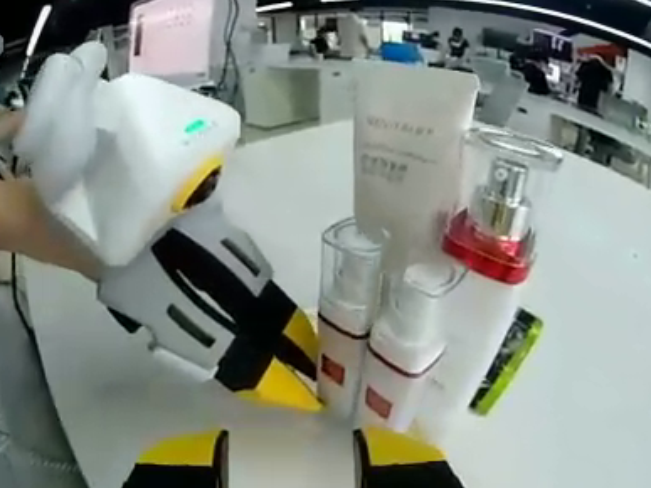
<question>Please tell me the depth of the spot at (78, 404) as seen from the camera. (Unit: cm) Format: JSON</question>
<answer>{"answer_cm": 18.7}</answer>
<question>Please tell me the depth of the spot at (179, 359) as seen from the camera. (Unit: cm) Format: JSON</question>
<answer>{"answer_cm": 14.2}</answer>
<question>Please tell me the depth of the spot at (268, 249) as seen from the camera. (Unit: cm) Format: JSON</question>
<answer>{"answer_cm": 36.0}</answer>
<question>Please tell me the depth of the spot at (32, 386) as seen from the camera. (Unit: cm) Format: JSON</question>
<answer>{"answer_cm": 19.6}</answer>
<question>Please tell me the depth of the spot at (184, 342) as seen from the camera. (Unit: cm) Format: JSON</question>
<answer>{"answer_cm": 14.5}</answer>
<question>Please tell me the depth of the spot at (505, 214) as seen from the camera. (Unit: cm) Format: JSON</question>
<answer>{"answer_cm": 12.0}</answer>
